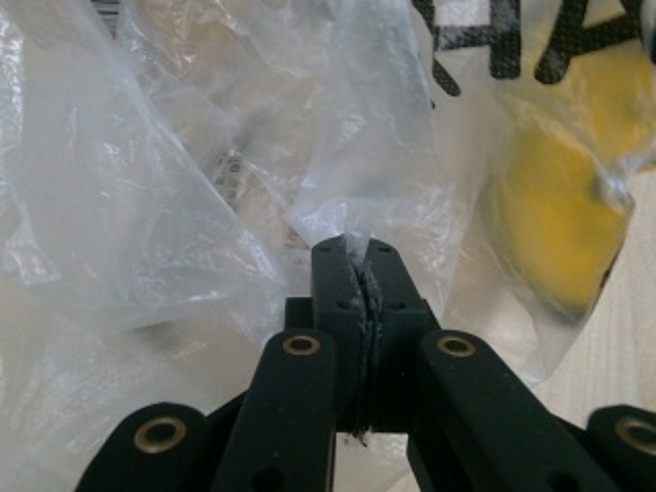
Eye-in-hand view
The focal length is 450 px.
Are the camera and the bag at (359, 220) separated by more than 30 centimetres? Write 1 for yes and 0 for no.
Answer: 0
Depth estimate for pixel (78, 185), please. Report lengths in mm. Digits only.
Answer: 137
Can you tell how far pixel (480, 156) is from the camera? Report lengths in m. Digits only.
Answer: 0.140
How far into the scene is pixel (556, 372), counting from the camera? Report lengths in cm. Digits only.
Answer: 13.5
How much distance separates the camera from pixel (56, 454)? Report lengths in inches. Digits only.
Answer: 5.2
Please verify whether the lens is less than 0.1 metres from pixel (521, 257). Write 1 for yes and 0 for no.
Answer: 0
